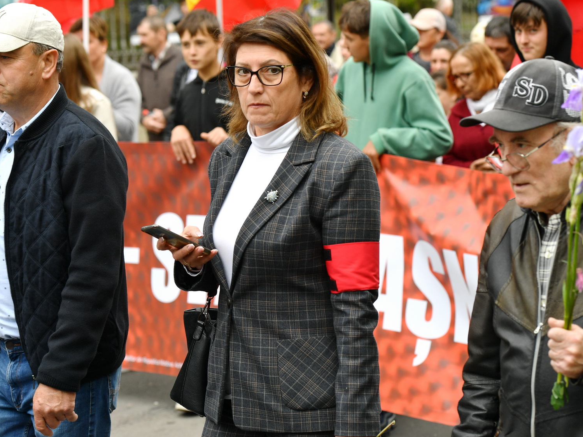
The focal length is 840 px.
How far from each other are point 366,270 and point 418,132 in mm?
2566

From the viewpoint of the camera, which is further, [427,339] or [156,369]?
[156,369]

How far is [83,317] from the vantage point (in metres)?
2.95

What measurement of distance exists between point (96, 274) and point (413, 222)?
241 cm

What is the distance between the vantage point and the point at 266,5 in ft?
21.3

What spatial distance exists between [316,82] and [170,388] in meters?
3.99

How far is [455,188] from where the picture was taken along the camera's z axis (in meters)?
4.78

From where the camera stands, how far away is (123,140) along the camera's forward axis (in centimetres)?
703

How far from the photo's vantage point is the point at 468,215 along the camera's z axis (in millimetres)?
4710

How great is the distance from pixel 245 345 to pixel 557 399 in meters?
1.06

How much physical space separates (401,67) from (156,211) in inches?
79.1

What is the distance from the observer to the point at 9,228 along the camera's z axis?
3055 mm

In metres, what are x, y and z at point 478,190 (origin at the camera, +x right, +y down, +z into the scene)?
(1.04, -0.16, 4.67)

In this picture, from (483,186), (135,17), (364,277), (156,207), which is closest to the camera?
(364,277)

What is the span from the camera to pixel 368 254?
2740 mm

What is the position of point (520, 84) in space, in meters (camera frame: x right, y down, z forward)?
(0.64, -0.37, 2.34)

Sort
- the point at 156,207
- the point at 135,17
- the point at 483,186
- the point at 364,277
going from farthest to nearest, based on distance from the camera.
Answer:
the point at 135,17, the point at 156,207, the point at 483,186, the point at 364,277

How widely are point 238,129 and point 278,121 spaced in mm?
288

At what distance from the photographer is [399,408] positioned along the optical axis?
16.5ft

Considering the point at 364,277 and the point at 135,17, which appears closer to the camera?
the point at 364,277

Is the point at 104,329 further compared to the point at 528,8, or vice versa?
the point at 528,8

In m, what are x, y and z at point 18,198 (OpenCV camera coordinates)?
(-0.99, -0.07, 3.05)

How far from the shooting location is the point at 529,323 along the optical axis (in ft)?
7.72
